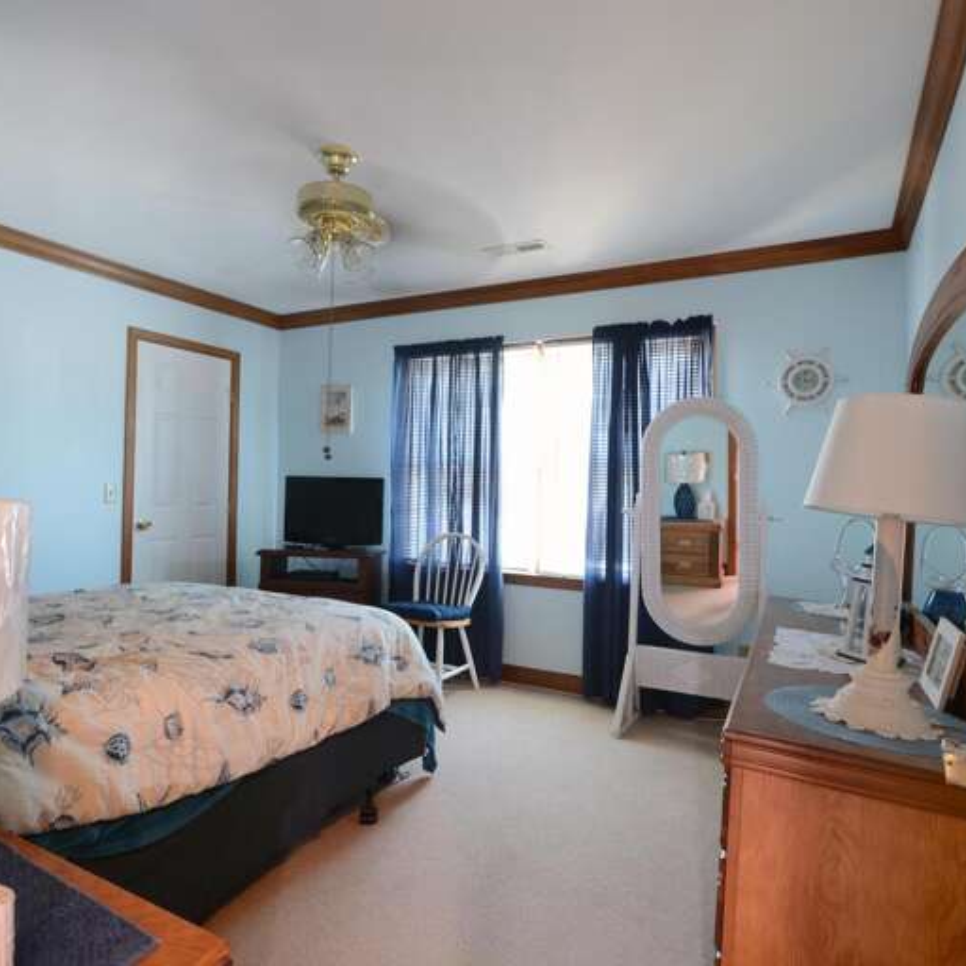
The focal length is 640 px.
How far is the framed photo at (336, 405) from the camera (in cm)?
467.2
